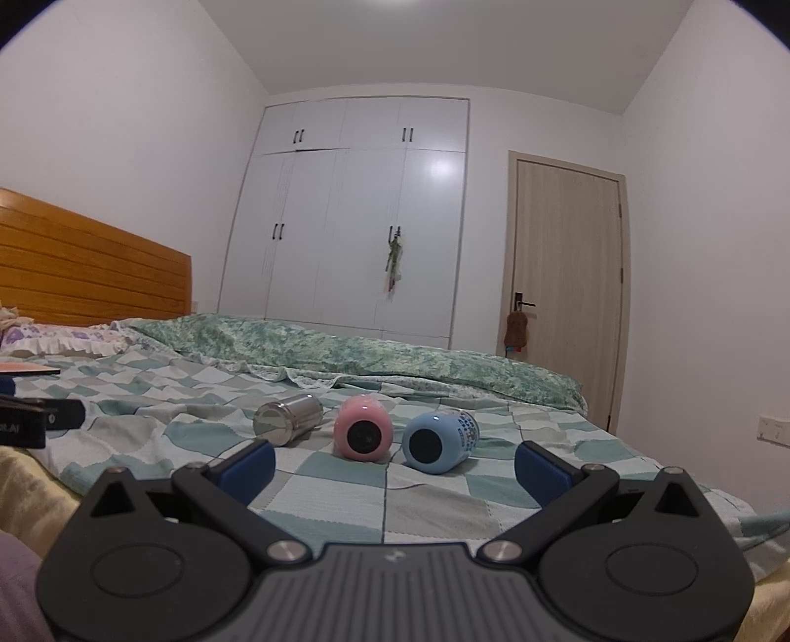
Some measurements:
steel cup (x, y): [288, 419]
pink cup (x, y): [364, 429]
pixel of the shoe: not visible
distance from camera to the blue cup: 45.7 centimeters
